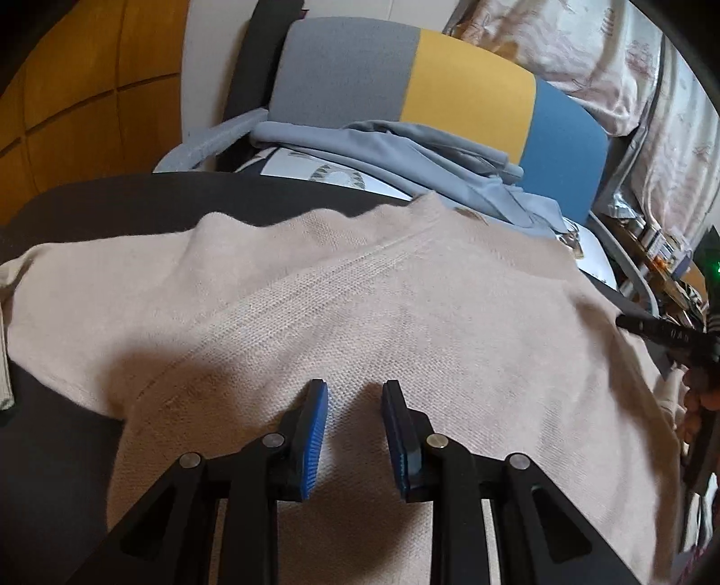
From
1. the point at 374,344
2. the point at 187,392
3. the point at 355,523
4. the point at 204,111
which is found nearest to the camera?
the point at 355,523

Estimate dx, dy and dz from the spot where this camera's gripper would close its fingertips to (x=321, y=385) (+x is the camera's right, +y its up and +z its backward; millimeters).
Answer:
(-14, 4, 15)

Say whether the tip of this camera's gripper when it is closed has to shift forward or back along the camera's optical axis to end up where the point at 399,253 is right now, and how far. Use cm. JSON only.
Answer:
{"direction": "forward", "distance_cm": 6.0}

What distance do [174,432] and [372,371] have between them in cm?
10.2

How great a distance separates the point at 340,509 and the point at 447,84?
87.3 cm

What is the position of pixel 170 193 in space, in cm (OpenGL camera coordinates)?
(-21.3, 13.9, -24.6)

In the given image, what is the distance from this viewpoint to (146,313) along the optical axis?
0.13 metres

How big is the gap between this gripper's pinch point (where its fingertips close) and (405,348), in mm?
36

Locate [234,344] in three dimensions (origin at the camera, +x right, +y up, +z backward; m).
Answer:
(-0.059, -0.015, -0.126)

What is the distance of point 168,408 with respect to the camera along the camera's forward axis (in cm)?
10.5

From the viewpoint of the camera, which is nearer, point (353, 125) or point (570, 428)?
point (570, 428)

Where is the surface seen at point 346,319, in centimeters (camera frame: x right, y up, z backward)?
(-0.4, -0.3, -14.9)

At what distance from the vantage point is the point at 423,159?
53.5 centimetres

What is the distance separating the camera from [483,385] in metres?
0.14

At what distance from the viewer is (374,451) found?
0.11 m

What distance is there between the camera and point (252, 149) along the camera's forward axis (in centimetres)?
60.5

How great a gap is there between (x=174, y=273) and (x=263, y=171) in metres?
0.41

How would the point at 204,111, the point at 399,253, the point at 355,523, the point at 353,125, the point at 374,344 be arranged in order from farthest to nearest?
the point at 204,111
the point at 353,125
the point at 399,253
the point at 374,344
the point at 355,523

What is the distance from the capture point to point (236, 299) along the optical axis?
143 mm

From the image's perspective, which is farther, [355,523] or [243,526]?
[355,523]

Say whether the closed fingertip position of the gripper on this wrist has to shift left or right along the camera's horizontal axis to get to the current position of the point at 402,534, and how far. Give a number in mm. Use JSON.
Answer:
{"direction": "right", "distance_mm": 20}

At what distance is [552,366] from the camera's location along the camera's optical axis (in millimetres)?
158

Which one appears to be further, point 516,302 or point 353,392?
point 516,302

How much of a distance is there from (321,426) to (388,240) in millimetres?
139

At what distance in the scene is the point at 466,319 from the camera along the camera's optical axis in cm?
17.0

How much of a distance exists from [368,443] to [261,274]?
11.2 centimetres

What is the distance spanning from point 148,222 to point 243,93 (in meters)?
0.76
